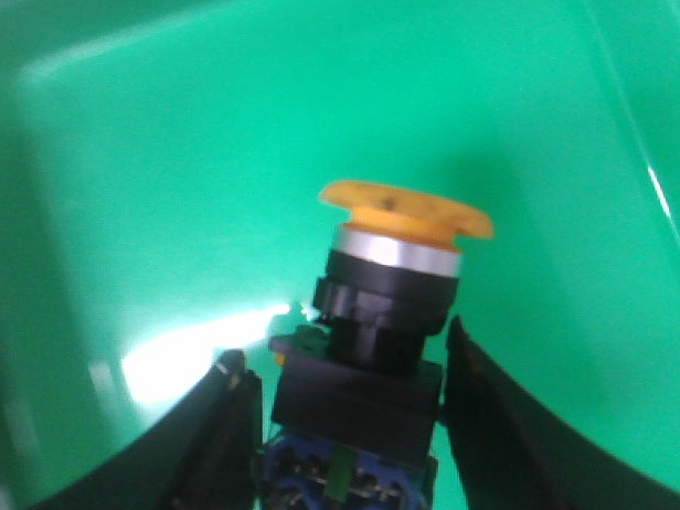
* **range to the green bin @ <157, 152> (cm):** 20.4
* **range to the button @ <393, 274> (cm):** 10.0
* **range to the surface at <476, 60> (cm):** 20.4
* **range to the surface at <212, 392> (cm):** 9.7
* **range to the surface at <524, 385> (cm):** 19.8
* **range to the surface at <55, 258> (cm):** 19.5
